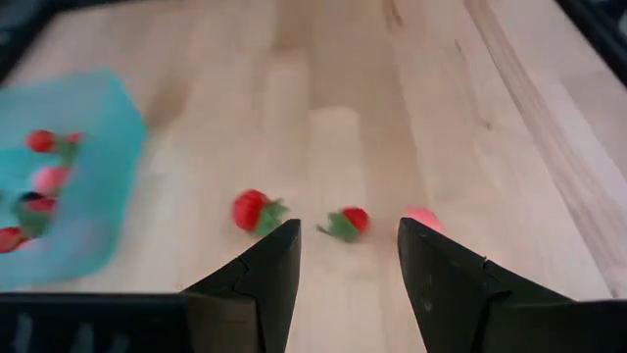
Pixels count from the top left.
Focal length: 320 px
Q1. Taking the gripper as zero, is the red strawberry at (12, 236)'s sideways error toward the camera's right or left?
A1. left

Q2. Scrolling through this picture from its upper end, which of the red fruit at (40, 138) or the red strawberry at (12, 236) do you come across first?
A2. the red fruit

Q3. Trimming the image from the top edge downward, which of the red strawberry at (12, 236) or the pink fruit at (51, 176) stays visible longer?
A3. the red strawberry

